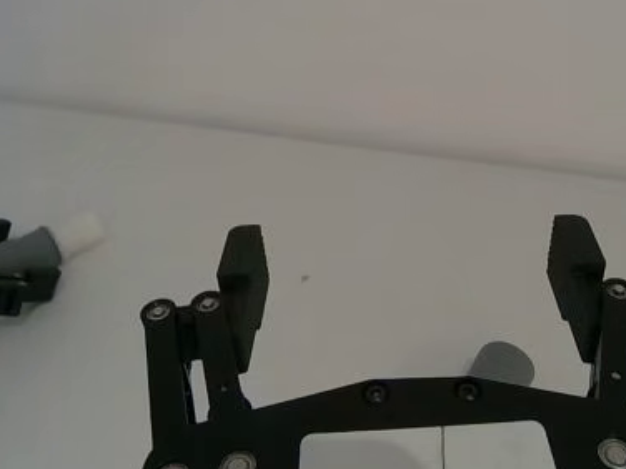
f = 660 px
<question>Checking: how far is the spot at column 365, row 291 from my camera right now? Use cm. A rough figure will do. Answer in a sentence.</question>
<answer>The estimated depth of the spot at column 365, row 291 from the camera is 42cm.</answer>
<question>Give me the depth of the spot at column 110, row 360. Use cm. A rough figure will do. Answer in a sentence.</question>
<answer>From the viewpoint of this photo, the spot at column 110, row 360 is 39cm away.</answer>
<question>Which is the more distant of the spot at column 17, row 266 and the spot at column 82, row 208? Answer in a sentence.</question>
<answer>Of the spot at column 17, row 266 and the spot at column 82, row 208, the camera is farther from the spot at column 82, row 208.</answer>
<question>What is the depth value of the spot at column 495, row 100? Use cm. A rough figure will do. Answer in a sentence.</question>
<answer>The distance between the lens and the spot at column 495, row 100 is 48cm.</answer>
